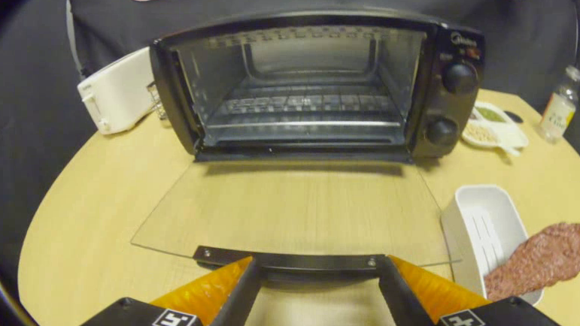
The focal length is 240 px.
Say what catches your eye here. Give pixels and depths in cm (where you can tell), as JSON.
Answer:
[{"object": "white tray", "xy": [481, 224], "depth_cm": 18.4}, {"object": "white box-like appliance", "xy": [116, 91]}, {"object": "yellow label", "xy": [560, 104]}, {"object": "black toaster oven", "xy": [316, 86], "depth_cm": 40.3}]

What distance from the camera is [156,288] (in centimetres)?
17.9

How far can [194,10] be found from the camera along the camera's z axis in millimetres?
486

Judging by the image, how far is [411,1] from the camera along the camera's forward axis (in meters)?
0.42

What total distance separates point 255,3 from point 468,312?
0.71 m

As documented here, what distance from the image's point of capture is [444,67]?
0.18m

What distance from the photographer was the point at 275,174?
29.9 centimetres

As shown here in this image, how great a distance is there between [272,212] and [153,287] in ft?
0.53

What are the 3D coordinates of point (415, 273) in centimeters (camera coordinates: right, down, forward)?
(6.7, 7.0, 10.6)

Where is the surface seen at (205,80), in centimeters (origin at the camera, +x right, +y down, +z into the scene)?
(-11.4, -12.3, 28.8)

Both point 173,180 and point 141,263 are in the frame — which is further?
point 173,180

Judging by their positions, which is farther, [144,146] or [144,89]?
[144,89]

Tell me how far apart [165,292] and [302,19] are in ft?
1.03

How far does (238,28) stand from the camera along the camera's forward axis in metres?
0.19

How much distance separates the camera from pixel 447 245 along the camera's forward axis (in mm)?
183

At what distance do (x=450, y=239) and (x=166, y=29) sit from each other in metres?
0.81

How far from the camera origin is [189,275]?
0.19m
